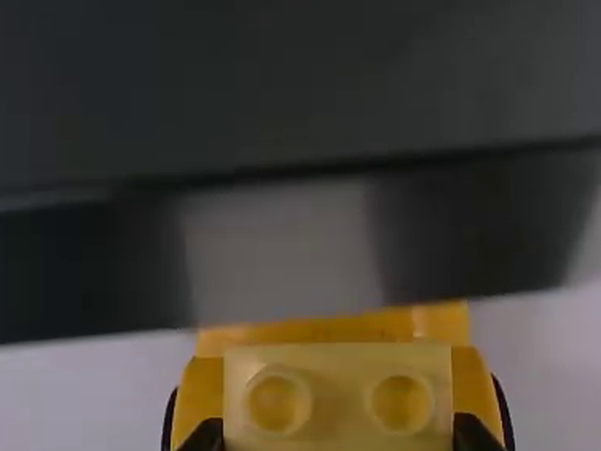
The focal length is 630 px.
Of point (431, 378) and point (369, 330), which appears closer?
point (431, 378)

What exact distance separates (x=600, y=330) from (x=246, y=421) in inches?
3.38

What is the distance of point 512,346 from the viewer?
13.4 cm

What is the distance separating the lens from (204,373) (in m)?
0.115

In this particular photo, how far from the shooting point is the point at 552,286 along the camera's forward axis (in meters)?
0.136

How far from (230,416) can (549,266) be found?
0.081m

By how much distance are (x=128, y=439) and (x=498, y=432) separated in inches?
3.01

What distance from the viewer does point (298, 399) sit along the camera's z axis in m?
0.091

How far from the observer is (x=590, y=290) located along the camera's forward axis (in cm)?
13.5

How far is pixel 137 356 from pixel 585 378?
97 mm

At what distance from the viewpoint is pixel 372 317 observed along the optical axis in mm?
117

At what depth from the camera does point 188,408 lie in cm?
11.0

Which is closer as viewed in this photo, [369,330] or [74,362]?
[369,330]

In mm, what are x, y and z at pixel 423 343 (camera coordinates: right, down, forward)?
(19, 18, 93)

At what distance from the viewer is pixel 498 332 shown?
0.134 meters

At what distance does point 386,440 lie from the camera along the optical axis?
0.089 metres

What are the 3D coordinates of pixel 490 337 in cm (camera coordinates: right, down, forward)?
(4.1, 2.4, 13.4)

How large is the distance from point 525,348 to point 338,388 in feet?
0.198

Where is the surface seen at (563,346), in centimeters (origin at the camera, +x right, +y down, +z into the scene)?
(5.7, 2.6, 13.3)

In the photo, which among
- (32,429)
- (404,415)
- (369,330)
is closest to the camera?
(404,415)

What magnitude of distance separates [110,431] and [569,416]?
9.8cm

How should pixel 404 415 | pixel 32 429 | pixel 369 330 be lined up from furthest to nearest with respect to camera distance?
1. pixel 32 429
2. pixel 369 330
3. pixel 404 415
